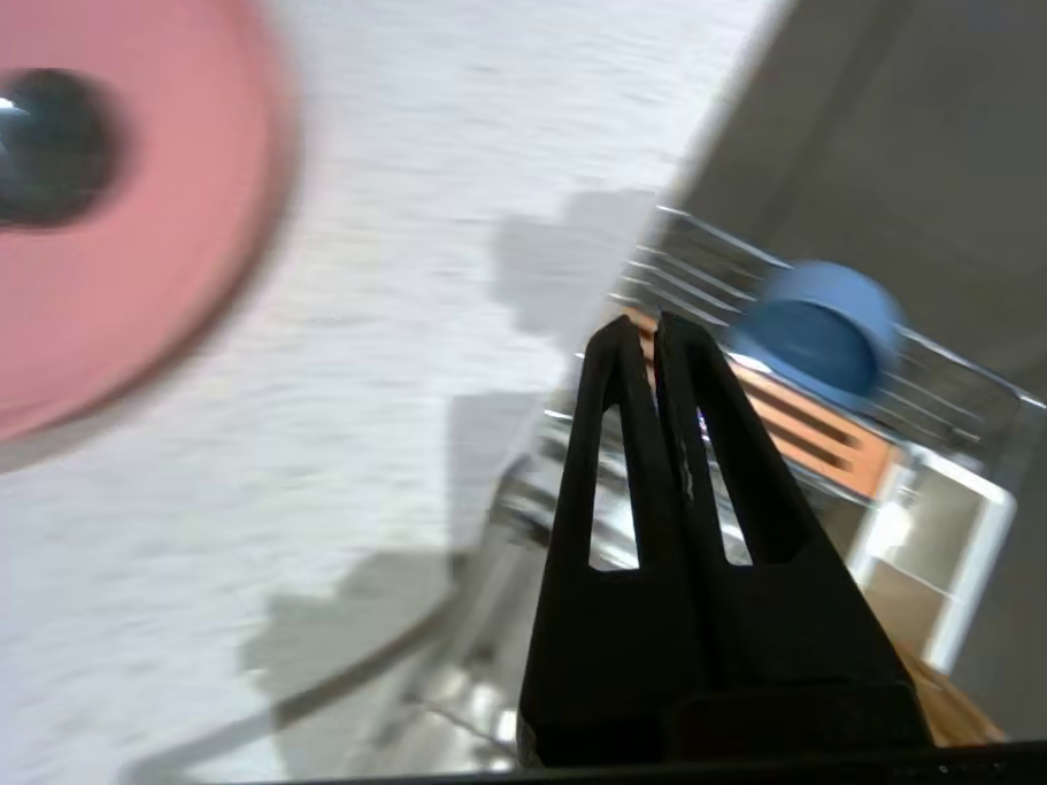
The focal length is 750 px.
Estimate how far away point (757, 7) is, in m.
0.280
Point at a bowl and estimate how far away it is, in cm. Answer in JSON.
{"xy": [818, 337], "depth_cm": 51.3}
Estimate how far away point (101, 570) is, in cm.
21.8
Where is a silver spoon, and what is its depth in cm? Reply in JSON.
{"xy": [38, 147], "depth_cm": 23.3}
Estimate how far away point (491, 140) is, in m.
0.260
